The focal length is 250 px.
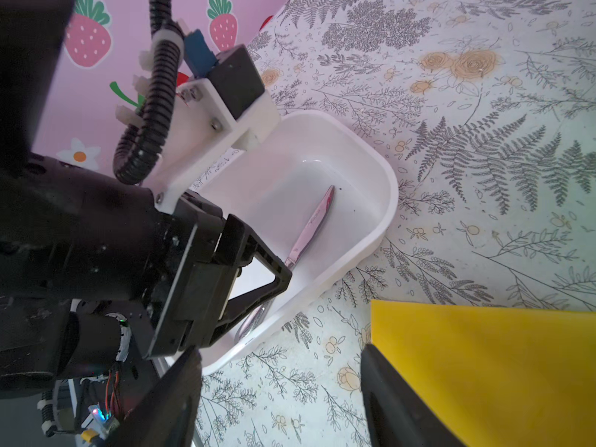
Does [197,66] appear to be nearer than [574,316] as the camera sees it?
Yes

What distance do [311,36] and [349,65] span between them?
0.11 meters

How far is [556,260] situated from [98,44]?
2.000ft

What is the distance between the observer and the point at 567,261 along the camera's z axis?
8.02 inches

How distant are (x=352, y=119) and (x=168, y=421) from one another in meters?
0.32

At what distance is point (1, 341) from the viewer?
18.2 cm

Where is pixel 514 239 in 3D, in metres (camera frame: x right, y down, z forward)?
(0.175, 0.012, 0.219)

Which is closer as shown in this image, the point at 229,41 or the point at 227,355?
the point at 227,355

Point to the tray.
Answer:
(372, 174)

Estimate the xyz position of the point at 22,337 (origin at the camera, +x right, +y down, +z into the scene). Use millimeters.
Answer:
(-229, 89, 194)

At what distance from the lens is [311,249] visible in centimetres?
27.1

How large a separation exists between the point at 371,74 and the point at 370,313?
28.4cm

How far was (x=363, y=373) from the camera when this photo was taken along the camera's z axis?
9.4 centimetres

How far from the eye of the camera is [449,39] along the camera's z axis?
0.32 meters

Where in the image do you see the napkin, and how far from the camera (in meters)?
[488,368], 0.192 meters

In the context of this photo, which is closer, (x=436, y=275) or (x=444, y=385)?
(x=444, y=385)

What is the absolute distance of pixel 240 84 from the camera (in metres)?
0.13

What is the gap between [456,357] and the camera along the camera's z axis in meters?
0.20

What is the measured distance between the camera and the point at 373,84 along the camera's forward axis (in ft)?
1.08
